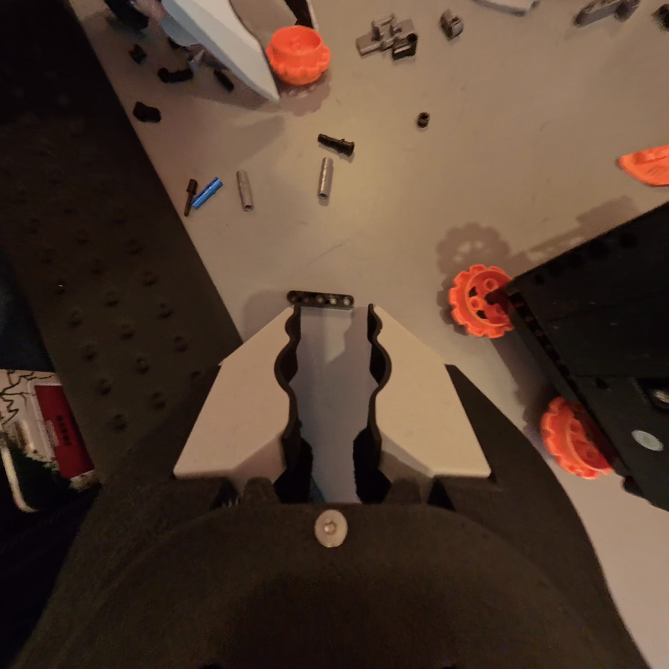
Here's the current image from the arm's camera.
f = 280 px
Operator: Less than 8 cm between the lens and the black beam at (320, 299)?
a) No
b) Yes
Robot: a)
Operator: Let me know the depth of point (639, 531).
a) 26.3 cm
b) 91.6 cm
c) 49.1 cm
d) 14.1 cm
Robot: d)
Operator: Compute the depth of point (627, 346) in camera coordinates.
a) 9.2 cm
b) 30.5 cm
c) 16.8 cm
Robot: a)
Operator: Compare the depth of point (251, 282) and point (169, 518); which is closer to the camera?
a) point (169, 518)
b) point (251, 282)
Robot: a)
